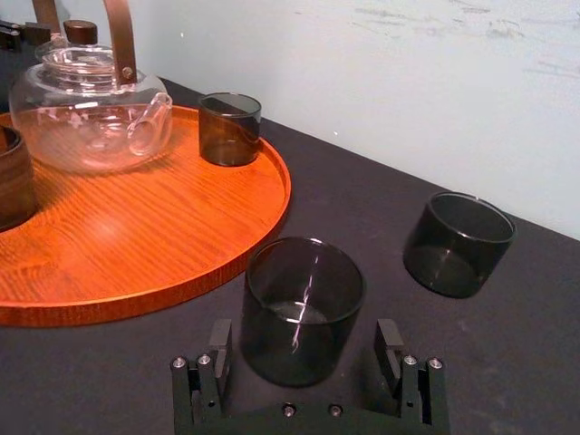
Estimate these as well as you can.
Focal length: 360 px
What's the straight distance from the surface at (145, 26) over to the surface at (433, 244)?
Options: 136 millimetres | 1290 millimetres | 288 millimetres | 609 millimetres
609 millimetres
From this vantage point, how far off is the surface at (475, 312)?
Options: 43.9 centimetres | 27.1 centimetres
27.1 centimetres
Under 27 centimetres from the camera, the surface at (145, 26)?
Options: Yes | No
No
